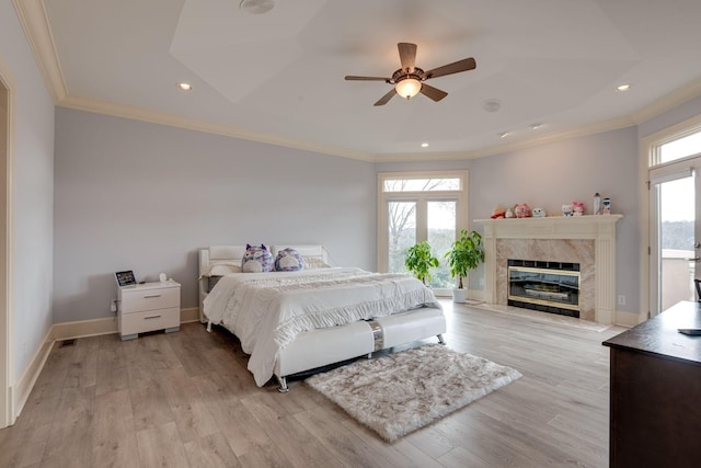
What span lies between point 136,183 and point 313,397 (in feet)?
11.4

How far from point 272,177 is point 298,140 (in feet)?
2.51

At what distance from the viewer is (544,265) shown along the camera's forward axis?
5148 mm

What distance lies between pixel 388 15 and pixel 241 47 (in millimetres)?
1272

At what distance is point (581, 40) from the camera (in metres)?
2.69

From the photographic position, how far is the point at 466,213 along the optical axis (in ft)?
19.9

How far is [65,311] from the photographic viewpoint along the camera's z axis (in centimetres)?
368

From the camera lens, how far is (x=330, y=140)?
5.45 meters

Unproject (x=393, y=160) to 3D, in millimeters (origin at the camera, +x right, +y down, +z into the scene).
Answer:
(831, -1410, 6293)

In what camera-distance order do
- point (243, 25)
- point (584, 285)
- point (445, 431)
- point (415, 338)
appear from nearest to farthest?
point (445, 431) < point (243, 25) < point (415, 338) < point (584, 285)

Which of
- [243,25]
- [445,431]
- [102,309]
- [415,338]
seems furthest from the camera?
[102,309]

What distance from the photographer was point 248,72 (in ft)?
10.7

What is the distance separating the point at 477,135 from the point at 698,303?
3605 mm

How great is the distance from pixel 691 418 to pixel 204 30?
3533 millimetres

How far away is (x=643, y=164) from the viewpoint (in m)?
4.16

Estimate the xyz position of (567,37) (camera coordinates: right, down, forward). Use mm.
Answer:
(1768, -1595, 2664)

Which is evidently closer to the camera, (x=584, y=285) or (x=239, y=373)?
(x=239, y=373)

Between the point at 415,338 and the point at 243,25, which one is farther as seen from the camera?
the point at 415,338

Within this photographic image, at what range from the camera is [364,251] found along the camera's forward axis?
6.23 meters

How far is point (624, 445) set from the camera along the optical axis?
126 centimetres

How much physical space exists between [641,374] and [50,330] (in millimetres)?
4906

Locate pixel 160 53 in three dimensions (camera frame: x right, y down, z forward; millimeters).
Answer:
(-1657, -1575, 2855)

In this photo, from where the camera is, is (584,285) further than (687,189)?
Yes
